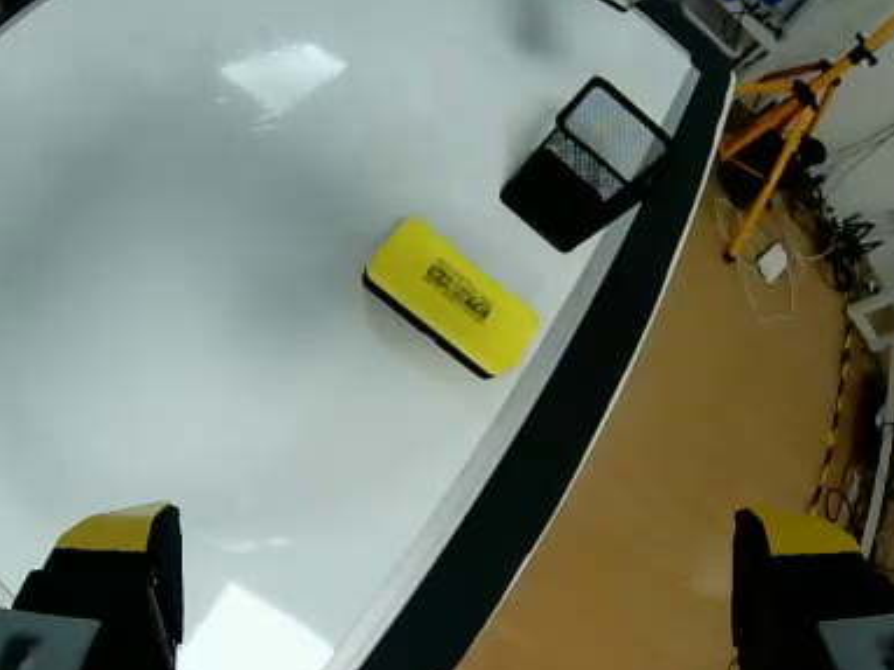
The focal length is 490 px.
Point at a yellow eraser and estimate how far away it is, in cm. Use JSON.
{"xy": [416, 269], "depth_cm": 29.9}
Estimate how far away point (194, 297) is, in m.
0.271
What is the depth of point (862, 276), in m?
2.101
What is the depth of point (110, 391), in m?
0.236
